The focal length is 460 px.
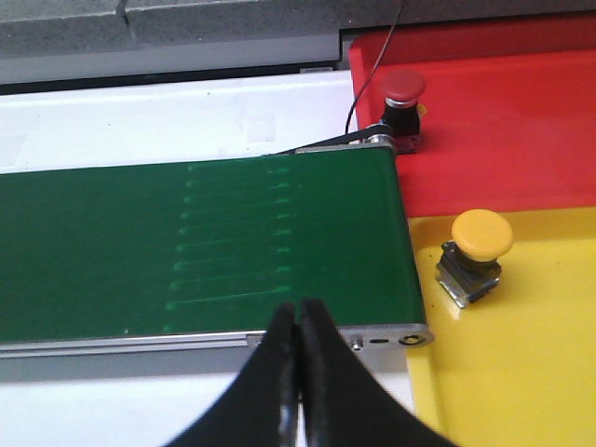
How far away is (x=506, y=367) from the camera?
12.54 inches

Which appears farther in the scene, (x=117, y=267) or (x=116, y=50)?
(x=116, y=50)

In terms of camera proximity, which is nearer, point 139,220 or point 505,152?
point 139,220

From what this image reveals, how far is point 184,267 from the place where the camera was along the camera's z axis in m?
0.31

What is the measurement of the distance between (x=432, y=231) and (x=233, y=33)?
0.973 ft

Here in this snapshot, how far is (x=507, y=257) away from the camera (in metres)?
0.37

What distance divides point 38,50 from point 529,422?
0.57 m

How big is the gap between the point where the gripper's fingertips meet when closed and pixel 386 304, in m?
0.18

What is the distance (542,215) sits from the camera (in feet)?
1.18

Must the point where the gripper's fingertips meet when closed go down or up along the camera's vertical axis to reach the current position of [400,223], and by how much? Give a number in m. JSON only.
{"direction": "up", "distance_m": 0.025}

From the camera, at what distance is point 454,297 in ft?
1.14

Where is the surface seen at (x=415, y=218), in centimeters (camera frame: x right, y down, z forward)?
(9.6, 0.5, 36.6)

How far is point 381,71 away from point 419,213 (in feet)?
0.72

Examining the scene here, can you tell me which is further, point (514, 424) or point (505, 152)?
point (505, 152)

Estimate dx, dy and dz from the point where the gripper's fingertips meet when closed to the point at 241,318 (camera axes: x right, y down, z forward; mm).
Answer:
(-36, 34, 172)

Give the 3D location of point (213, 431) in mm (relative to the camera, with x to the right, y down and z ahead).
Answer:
(-11, 30, 63)

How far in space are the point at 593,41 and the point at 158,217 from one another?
1.614 feet

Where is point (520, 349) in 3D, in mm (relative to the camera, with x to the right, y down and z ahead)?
(158, 96, 325)

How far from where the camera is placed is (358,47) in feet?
1.65

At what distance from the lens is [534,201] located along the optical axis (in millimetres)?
364

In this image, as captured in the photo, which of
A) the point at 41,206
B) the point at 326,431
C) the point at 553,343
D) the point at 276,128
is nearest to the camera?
the point at 326,431

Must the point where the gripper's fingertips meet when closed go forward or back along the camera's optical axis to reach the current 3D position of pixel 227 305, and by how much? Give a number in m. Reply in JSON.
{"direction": "forward", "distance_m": 0.177}

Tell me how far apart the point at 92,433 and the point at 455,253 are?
282 millimetres

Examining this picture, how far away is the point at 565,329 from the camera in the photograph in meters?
0.33

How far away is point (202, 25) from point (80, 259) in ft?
0.93

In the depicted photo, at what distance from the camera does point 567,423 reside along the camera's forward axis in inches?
11.58

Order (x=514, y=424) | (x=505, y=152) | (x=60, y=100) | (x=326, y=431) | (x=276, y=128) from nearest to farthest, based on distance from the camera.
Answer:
1. (x=326, y=431)
2. (x=514, y=424)
3. (x=505, y=152)
4. (x=276, y=128)
5. (x=60, y=100)
